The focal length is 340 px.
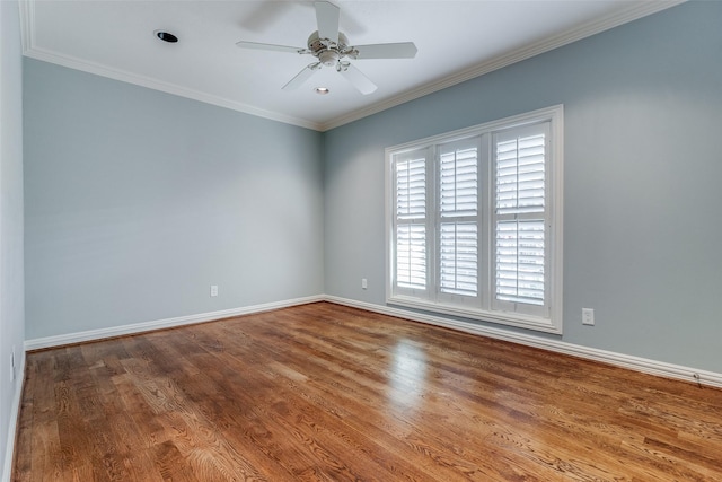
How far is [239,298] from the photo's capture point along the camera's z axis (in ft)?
14.0

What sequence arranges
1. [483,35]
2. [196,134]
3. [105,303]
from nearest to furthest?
[483,35] < [105,303] < [196,134]

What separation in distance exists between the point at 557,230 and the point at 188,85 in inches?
157

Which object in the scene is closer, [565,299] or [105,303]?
[565,299]

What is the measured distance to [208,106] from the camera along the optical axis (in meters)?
3.97

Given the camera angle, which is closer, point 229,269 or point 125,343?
point 125,343

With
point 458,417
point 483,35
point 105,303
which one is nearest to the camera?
point 458,417

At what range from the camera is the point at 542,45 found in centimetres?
288

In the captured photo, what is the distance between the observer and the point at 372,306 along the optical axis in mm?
4453

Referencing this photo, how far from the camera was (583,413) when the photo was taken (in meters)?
1.88

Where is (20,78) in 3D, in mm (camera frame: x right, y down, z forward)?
(-2717, -1298, 2691)

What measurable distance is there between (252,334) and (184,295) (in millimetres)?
1003

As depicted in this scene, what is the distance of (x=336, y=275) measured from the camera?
4.99 metres

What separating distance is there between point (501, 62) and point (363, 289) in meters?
3.02

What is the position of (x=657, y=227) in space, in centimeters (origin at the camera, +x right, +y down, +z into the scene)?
(210, -10, 238)

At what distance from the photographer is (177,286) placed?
3.74 meters

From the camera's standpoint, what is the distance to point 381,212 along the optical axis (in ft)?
14.2

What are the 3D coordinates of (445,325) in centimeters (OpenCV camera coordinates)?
(91, 92, 366)

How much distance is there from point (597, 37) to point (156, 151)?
13.7ft

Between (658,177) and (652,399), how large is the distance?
1483 millimetres

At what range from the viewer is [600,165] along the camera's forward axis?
262 centimetres

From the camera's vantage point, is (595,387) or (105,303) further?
(105,303)

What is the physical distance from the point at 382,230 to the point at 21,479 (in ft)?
11.7
